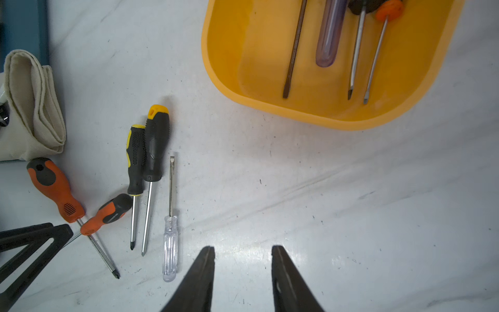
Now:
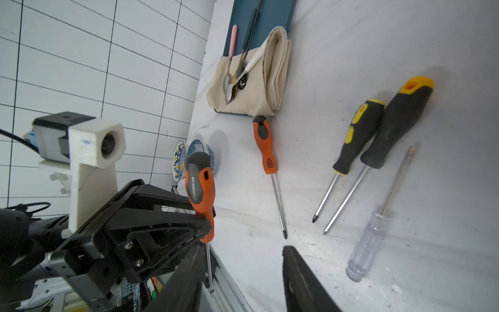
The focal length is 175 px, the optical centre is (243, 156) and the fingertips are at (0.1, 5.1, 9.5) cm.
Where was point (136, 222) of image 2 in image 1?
out of view
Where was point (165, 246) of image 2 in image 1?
out of view
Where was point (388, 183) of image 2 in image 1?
[168, 189]
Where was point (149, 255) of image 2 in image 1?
out of view
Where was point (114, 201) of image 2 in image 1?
out of view
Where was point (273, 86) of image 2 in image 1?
[39, 120]
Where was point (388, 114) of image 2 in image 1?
[146, 136]
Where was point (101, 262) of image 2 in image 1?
out of view
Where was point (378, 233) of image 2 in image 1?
[173, 232]
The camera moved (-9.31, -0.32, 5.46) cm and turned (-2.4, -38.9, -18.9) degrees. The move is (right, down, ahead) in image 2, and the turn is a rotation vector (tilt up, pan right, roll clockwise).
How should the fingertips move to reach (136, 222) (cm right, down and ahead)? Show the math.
In image 1: out of view, so can't triangulate
Estimated depth ~ 13.6 cm
Right of the camera ~ -8.3 cm
Down from the camera ~ 4.8 cm
From the fingertips = (right, down, depth) - fingertips = (-8.3, 4.8, 13.6) - (0.1, 5.1, 9.5) = (-8.4, -0.3, 4.1) cm
Between the fingers? no
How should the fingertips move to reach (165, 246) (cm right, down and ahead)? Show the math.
In image 1: out of view, so can't triangulate
Estimated depth ~ 15.5 cm
Right of the camera ~ -6.9 cm
Down from the camera ~ 7.5 cm
From the fingertips = (right, down, depth) - fingertips = (-6.9, 7.5, 15.5) - (0.1, 5.1, 9.5) = (-7.0, 2.4, 6.0) cm
Between the fingers? no
